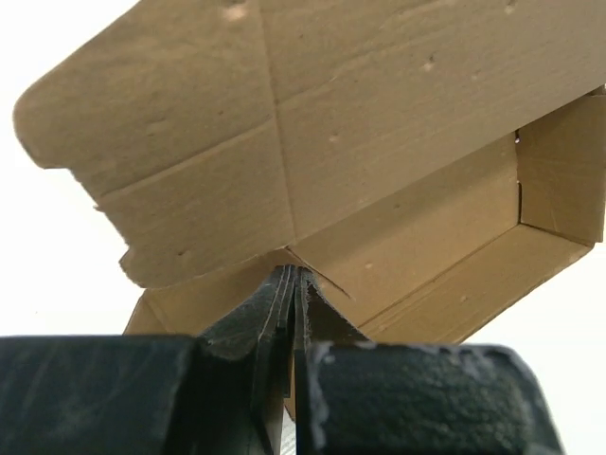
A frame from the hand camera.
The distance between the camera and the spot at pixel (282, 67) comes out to 3.5 in.
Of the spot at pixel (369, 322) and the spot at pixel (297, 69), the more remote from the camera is the spot at pixel (369, 322).
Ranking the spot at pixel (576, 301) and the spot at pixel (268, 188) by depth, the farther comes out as the spot at pixel (576, 301).
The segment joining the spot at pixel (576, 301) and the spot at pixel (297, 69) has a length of 11.7 in.
